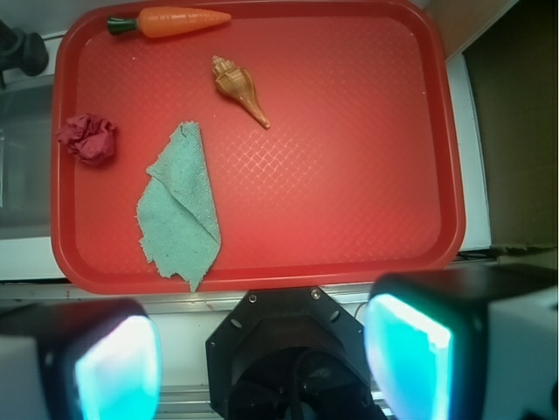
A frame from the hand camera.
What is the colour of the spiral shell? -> Golden brown.
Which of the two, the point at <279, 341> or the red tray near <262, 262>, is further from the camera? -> The red tray near <262, 262>
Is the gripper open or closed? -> Open.
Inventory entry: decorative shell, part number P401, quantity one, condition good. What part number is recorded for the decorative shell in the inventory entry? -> The recorded part number is P401.
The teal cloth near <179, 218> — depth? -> 27.7 cm
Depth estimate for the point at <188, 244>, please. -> 27.8 cm
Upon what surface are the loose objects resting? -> A red plastic tray.
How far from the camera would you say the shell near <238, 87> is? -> 26.7 cm
